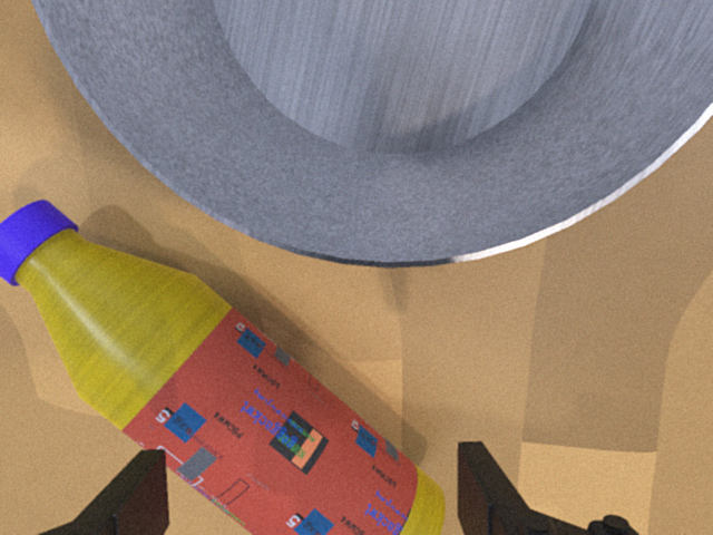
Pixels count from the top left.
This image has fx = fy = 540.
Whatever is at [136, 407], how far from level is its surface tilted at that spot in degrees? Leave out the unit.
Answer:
4
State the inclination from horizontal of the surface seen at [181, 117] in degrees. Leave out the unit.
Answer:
75
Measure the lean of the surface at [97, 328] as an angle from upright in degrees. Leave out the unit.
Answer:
60
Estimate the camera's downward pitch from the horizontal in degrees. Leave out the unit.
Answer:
72
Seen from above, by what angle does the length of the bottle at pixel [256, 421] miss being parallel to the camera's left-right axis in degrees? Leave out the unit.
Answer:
43
